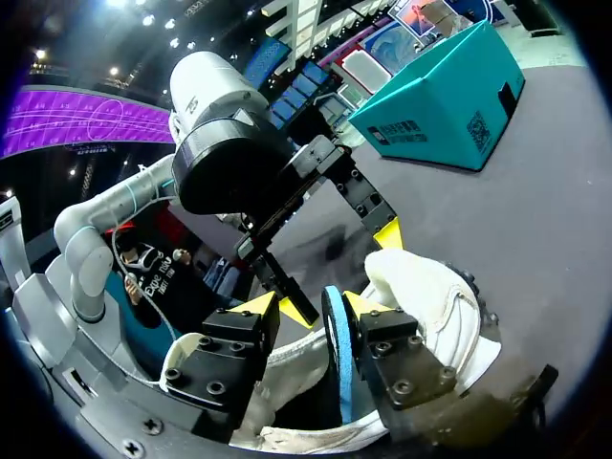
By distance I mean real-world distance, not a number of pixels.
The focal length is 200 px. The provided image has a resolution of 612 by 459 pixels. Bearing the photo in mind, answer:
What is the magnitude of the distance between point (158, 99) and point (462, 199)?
7.380 metres

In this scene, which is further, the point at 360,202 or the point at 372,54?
the point at 372,54

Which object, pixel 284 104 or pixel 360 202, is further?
pixel 284 104

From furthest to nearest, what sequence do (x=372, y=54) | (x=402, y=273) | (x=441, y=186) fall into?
(x=372, y=54)
(x=441, y=186)
(x=402, y=273)

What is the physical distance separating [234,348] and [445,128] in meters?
0.293

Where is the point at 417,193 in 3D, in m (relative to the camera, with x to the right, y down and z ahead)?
(0.173, -0.043, 0.295)

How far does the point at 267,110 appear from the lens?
0.194 meters

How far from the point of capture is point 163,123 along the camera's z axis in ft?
16.906

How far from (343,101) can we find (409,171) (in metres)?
7.420

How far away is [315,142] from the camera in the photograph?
0.135 metres

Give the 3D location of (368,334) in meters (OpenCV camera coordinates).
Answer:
(0.023, 0.045, 0.069)

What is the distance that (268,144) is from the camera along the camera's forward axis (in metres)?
0.127

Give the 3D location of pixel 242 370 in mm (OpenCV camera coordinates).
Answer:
(-24, 53, 54)

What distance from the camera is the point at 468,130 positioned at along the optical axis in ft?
0.571

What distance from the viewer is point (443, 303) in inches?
2.76

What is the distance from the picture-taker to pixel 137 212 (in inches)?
16.68

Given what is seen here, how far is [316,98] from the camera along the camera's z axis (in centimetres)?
640.4

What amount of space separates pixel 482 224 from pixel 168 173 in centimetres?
72.0

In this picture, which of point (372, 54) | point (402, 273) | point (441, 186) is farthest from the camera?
point (372, 54)

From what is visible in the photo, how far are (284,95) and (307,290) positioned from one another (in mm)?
7543

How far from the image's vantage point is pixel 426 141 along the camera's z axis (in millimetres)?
261

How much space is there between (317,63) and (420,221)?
26.061ft

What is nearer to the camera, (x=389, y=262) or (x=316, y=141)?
(x=389, y=262)
